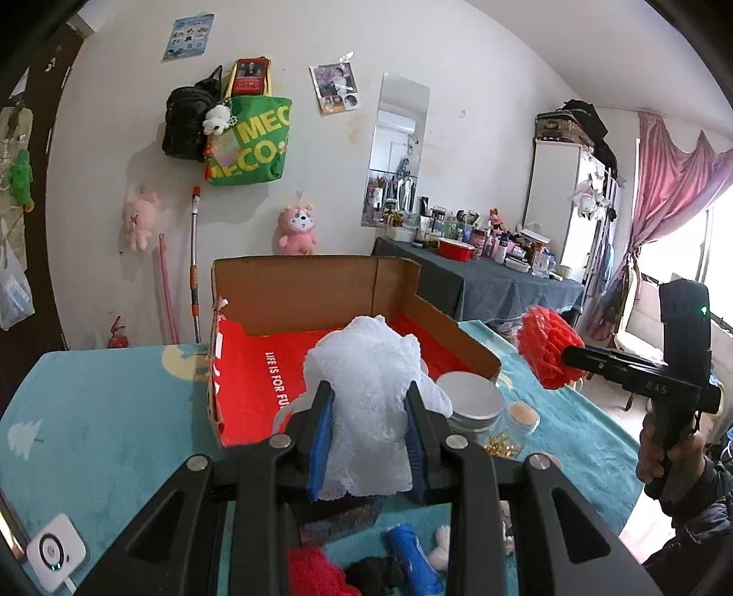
1. Given 0.7 m, is point x=511, y=120 nearer the camera than that? Reply YES or NO.
NO
2. What's the as-the-crow-flies distance from point x=320, y=371 to point x=511, y=120 (meters)? No need to be exact.
2.2 m
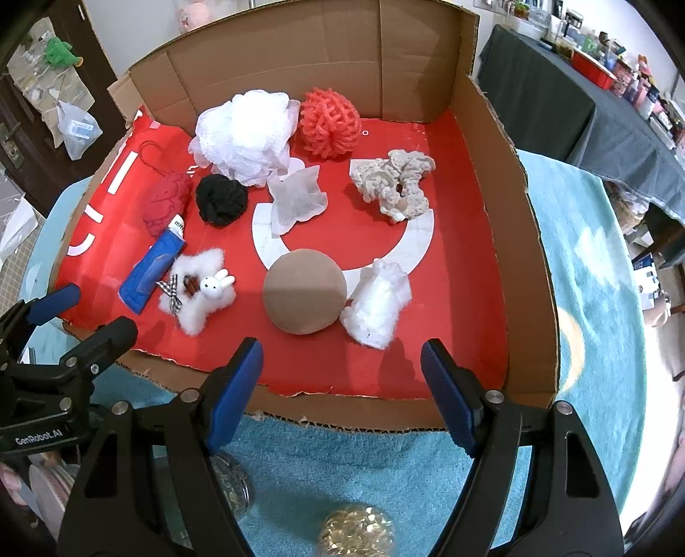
3. Given 0.4 m, is point x=449, y=100 nearer the camera than that? Reply YES or NO.
YES
